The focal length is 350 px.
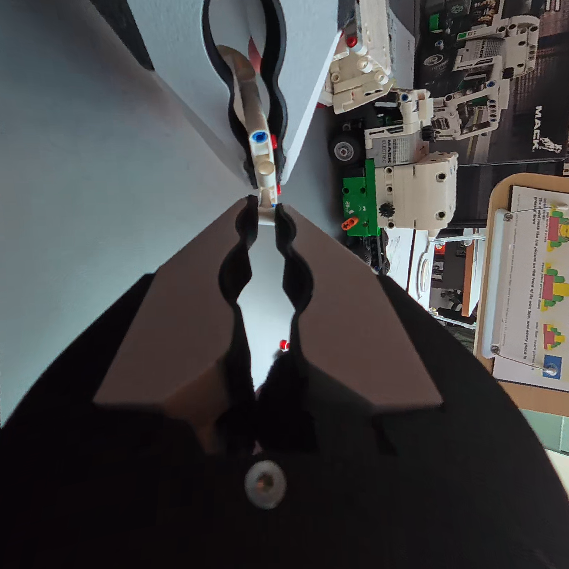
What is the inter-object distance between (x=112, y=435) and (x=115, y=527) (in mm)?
16

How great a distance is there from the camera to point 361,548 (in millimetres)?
49

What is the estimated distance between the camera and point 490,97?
0.461 meters

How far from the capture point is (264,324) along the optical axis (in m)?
0.265

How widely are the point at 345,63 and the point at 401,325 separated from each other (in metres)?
0.260

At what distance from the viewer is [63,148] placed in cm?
13.0

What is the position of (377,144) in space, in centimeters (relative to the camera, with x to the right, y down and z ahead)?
(7.8, -12.0, 28.6)

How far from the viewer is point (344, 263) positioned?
0.327ft

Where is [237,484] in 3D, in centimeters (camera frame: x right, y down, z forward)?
(-0.7, 2.8, 5.3)

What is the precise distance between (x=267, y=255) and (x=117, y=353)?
7.38 inches

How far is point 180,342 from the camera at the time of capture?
0.077 meters

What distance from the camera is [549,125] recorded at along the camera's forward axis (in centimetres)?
43.9

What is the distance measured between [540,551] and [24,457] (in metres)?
0.076

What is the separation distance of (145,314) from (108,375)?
0.017m

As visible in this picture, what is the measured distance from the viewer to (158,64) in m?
0.102

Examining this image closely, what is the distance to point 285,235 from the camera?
120 millimetres

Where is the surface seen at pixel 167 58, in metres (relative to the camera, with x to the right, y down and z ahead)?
(-0.037, -0.072, 0.101)
